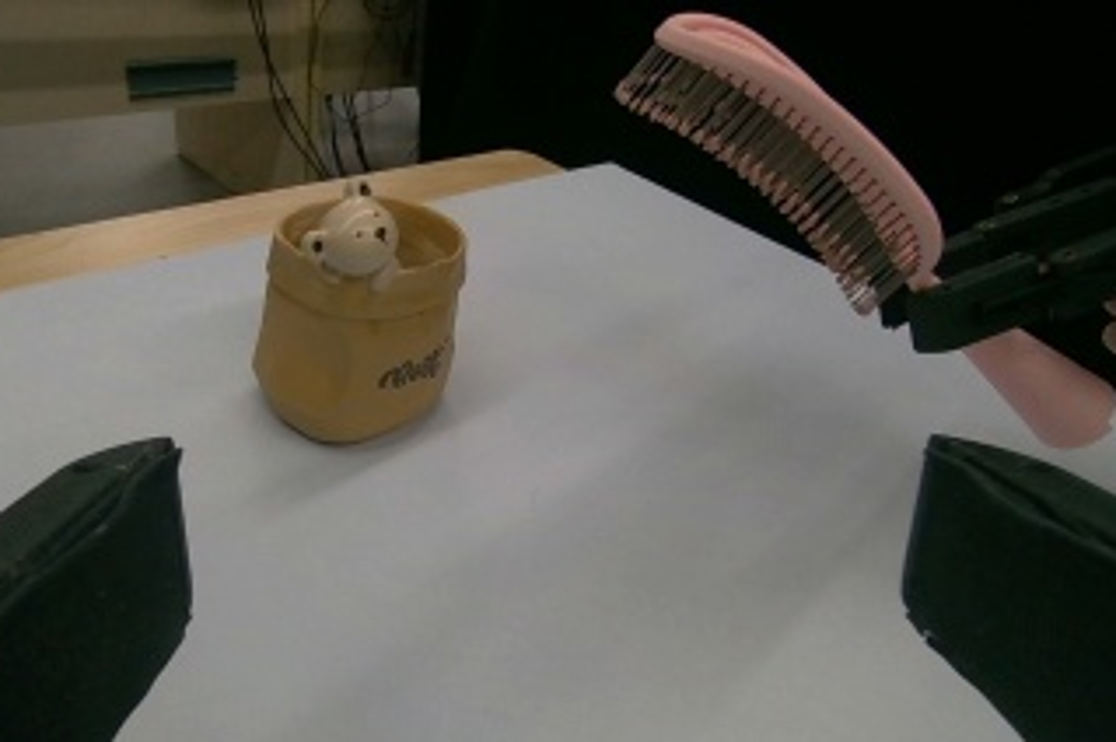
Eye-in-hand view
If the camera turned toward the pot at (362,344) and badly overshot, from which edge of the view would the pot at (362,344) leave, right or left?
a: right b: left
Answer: a
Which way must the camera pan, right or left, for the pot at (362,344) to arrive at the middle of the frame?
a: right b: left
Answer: b
